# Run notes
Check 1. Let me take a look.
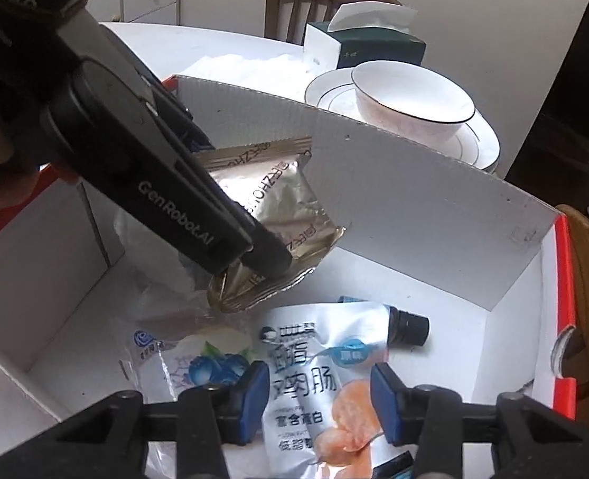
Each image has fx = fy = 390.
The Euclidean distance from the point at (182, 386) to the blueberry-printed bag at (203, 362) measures 16 mm.
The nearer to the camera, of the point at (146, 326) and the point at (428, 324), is the point at (146, 326).
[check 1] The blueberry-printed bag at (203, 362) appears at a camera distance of 180 mm.
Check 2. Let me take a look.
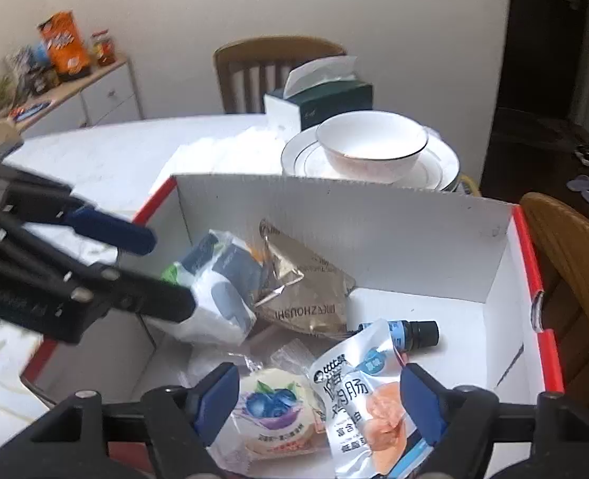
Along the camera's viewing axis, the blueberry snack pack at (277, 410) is 217 mm out.
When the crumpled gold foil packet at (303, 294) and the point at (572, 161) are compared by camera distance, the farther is the point at (572, 161).
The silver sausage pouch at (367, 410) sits 205 mm from the camera.
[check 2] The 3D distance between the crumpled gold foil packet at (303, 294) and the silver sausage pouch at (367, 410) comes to 100 mm.
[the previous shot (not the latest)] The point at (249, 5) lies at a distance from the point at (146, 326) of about 1290 mm.
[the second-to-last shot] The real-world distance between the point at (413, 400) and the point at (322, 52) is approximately 470 mm.
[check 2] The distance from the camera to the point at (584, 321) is 346 mm.
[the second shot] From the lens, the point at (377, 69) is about 1183 mm away.
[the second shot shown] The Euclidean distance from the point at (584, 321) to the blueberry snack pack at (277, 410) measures 359 mm.
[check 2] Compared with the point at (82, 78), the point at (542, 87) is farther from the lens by 1217 mm.
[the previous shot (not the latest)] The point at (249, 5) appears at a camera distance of 1167 mm.
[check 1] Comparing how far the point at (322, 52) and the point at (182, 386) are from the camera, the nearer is the point at (182, 386).
